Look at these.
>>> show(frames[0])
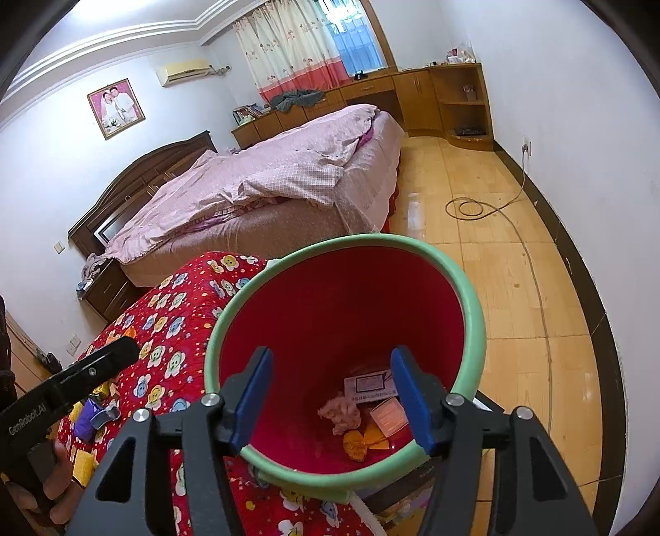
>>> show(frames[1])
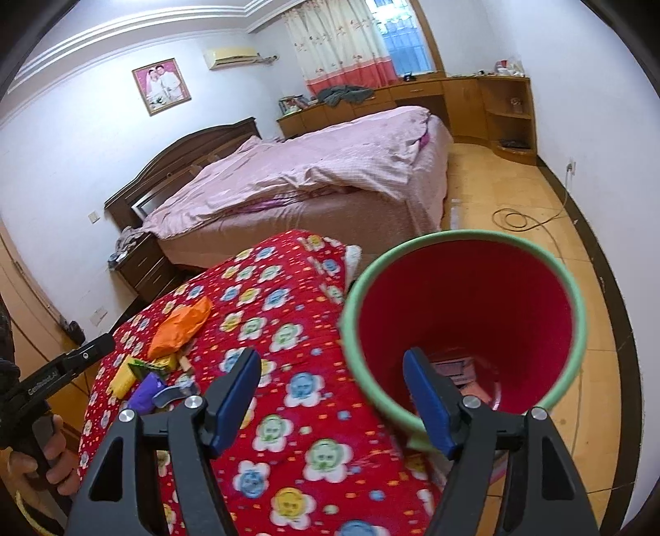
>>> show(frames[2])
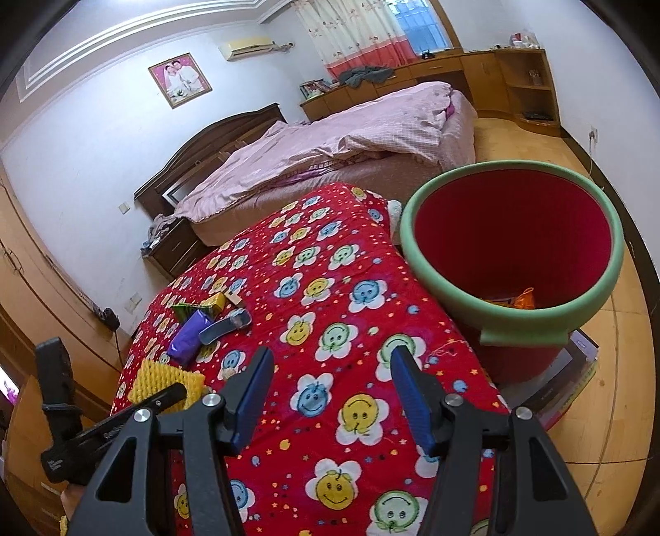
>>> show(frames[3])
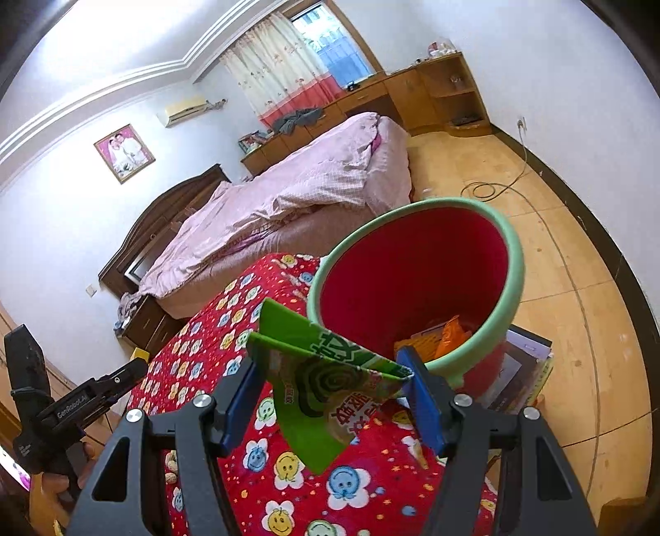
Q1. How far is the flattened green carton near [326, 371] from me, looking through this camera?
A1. 9.0 cm

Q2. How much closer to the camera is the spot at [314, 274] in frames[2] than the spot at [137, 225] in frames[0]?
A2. 129.9 cm

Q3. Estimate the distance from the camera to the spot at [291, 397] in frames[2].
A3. 19.0 cm

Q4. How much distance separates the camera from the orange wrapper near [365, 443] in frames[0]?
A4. 30.3 cm

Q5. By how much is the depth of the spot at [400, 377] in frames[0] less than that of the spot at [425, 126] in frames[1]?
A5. 114.9 cm

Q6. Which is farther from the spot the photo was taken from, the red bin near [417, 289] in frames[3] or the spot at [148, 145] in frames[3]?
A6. The spot at [148, 145] in frames[3]

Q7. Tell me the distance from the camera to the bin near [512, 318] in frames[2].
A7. 14.6 cm

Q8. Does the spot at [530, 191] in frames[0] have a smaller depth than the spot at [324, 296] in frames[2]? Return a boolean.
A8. False

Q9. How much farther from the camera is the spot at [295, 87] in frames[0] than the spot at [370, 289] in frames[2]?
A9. 232.0 cm

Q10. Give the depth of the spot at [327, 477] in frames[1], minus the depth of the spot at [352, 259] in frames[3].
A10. -20.1 cm

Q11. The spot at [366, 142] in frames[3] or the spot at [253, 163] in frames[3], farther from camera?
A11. The spot at [253, 163] in frames[3]

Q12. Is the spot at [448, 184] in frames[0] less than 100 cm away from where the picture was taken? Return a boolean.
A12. False

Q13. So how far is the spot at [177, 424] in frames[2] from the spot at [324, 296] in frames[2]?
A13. 20.1 cm

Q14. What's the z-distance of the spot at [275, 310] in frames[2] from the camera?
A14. 27.6 cm

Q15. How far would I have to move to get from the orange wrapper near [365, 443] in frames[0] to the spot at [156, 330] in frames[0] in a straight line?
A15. 36.0 cm

